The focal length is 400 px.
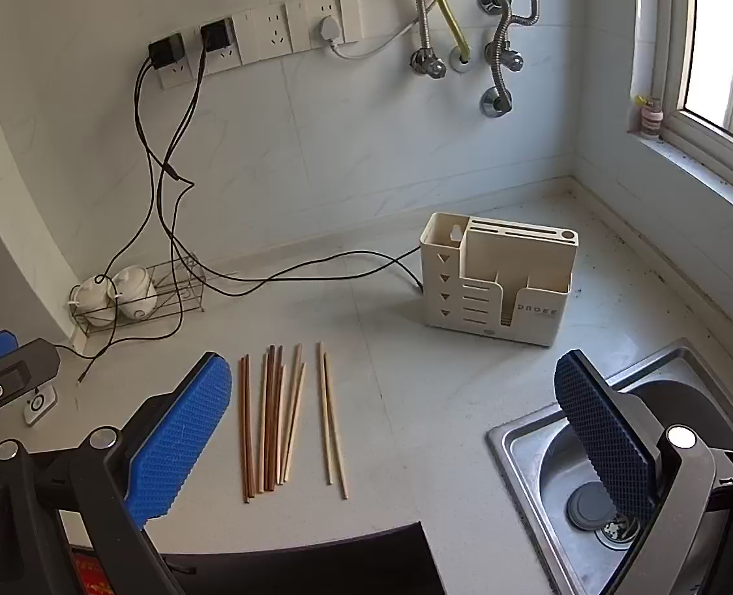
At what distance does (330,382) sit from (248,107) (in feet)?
1.519

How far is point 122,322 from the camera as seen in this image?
0.732m

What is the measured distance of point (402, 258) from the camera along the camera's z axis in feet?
2.507

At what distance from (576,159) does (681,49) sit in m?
0.376

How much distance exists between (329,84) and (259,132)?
0.477 ft

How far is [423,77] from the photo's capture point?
0.617m

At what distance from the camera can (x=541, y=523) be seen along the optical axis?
0.389 meters

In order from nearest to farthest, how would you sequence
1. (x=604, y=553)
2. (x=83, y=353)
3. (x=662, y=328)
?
1. (x=604, y=553)
2. (x=662, y=328)
3. (x=83, y=353)

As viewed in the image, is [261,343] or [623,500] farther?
[261,343]

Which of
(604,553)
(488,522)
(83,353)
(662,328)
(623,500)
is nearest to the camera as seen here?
(623,500)

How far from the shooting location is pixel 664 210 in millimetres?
568

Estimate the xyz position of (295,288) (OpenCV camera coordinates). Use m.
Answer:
(-0.133, -0.016, 0.748)

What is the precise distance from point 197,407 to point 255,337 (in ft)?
1.966

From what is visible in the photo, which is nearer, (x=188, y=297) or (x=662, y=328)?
(x=662, y=328)

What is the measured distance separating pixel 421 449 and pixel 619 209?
62.0cm

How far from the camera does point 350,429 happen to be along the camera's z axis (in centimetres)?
52.8

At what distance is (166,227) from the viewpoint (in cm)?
71.4

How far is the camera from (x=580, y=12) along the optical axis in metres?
0.552

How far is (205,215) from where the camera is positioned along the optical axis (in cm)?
71.8

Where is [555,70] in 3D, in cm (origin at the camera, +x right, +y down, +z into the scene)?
(37.5, -44.3, 63.9)

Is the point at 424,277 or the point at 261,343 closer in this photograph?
the point at 424,277

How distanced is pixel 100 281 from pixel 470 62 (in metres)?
0.847

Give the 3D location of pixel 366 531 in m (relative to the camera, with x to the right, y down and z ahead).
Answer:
(-0.005, 0.282, 0.422)
